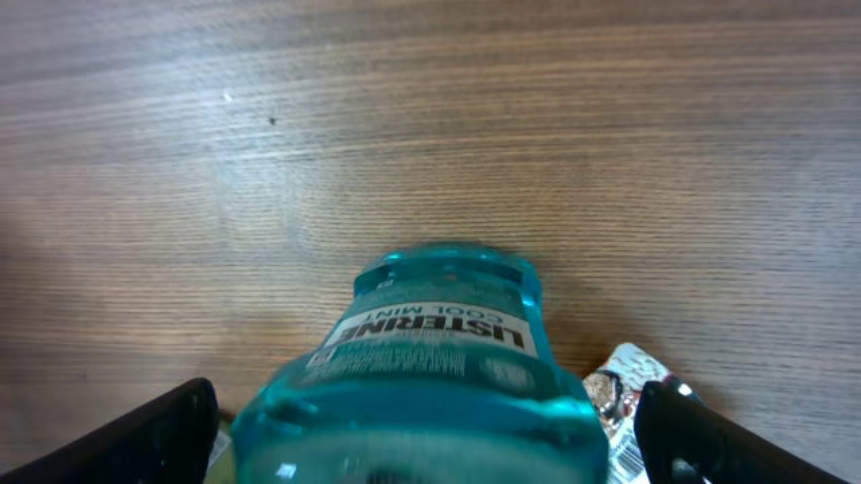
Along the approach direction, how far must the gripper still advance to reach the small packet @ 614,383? about 70 millimetres
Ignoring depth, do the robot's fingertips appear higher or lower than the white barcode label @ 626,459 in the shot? higher
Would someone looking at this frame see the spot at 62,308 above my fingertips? yes
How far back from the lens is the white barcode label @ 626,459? about 184 millimetres
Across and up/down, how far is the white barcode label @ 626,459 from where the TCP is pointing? right 85 millimetres, down 90 millimetres
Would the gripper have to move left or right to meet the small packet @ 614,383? right
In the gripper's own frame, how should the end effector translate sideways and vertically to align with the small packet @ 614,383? right 78 millimetres, down 59 millimetres
